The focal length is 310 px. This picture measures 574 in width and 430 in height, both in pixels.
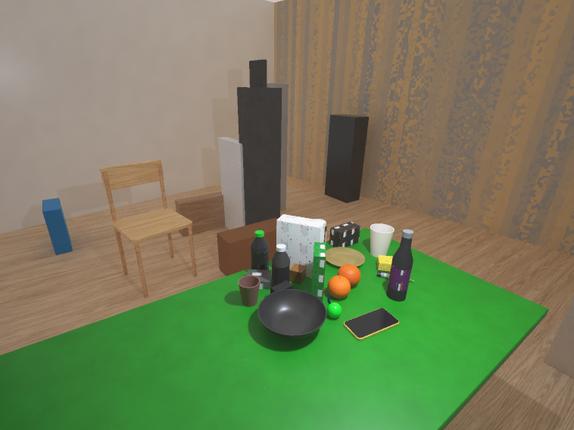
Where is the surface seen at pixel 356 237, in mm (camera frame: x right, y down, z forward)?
(297, 98, 1321)

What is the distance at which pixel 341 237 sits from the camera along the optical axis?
1.26m

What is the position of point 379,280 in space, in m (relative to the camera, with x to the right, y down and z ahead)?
(0.323, 0.231, 1.080)

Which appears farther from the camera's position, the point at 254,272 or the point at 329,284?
the point at 254,272

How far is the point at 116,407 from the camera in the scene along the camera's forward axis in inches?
24.82

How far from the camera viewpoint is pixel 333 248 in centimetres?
125.6

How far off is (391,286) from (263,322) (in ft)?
1.42

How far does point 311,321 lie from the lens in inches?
34.19

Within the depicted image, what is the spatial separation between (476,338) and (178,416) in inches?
30.30

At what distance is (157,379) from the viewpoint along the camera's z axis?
694mm

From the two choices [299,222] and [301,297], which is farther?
[299,222]

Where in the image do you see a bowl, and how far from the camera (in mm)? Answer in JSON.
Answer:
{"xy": [291, 313], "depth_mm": 903}

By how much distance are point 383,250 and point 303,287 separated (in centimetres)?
38.3

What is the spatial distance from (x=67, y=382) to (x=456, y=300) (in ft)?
3.55

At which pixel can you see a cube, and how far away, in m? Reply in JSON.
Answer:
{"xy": [297, 273], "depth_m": 1.036}

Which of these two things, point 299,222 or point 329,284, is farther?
point 299,222

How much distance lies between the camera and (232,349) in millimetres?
780

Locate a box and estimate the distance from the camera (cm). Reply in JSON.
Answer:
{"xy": [300, 238], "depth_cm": 104.4}

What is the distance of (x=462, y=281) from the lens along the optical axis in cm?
108.2

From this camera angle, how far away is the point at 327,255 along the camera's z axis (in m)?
1.21
